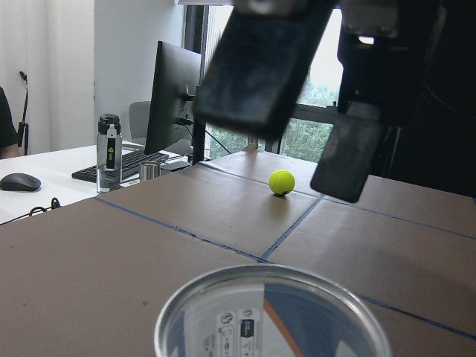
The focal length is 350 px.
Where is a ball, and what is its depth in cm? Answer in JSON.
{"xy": [281, 181], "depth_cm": 87.8}
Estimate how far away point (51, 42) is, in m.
2.183
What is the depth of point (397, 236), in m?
0.736
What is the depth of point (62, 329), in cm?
38.0
